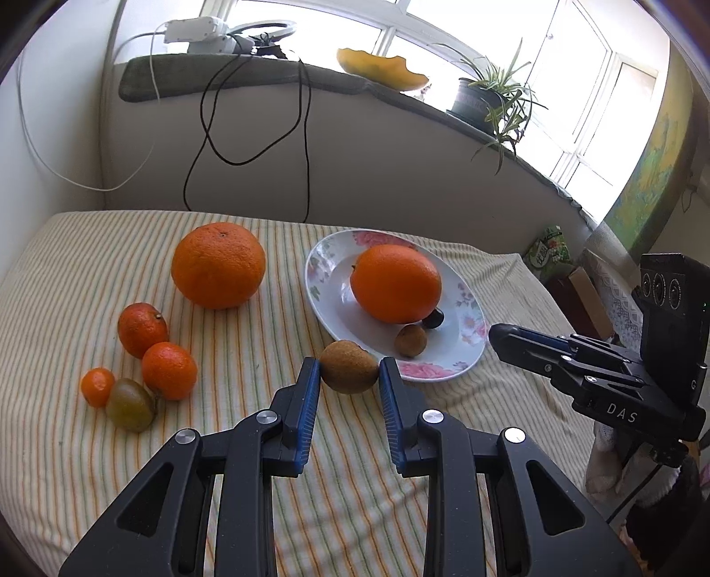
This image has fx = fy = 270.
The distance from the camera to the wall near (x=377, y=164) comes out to 46.4 centimetres.
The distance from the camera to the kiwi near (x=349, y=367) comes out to 11.0 centimetres.
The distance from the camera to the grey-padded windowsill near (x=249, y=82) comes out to 29.6 centimetres.
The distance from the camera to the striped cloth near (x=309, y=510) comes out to 11.6 centimetres.
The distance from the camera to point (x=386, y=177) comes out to 49.1 centimetres.
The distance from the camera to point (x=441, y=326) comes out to 24.7 centimetres.
